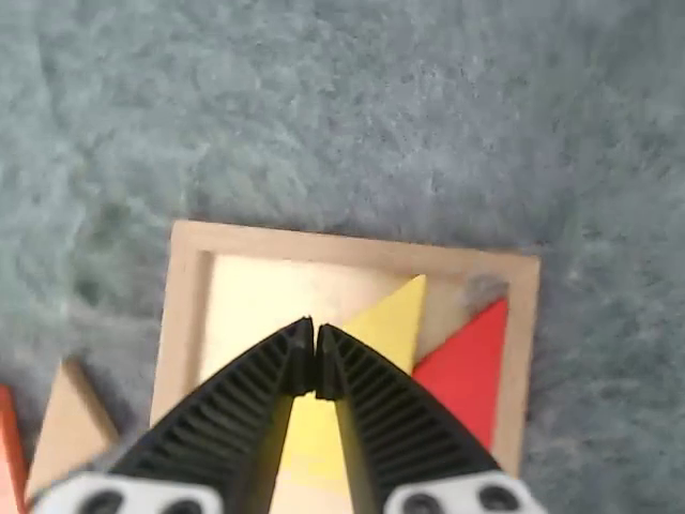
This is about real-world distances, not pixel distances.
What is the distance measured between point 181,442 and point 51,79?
15.0cm

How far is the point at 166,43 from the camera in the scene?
0.564 ft

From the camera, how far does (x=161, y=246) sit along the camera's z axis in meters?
0.17

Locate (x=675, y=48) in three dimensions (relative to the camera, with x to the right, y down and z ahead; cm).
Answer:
(11.2, -6.7, 16.1)

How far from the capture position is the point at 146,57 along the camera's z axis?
172 millimetres

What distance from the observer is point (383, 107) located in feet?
0.55

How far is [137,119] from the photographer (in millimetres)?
172

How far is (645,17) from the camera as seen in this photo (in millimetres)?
162

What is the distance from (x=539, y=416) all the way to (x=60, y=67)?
205mm

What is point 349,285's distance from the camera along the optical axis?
0.17 m

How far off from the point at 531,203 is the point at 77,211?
0.16 metres

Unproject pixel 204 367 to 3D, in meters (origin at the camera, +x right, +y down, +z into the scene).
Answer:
(-0.046, 0.040, 0.169)

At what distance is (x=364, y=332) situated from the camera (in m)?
0.16

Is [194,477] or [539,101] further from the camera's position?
[539,101]

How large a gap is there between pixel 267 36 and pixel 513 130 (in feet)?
0.30

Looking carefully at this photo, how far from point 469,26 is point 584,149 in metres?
0.06

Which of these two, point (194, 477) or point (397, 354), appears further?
point (397, 354)

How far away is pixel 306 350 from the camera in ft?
0.37

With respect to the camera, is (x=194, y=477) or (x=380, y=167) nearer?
(x=194, y=477)

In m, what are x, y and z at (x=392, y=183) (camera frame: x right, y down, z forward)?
(0.019, -0.023, 0.166)

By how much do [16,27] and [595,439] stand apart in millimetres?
247
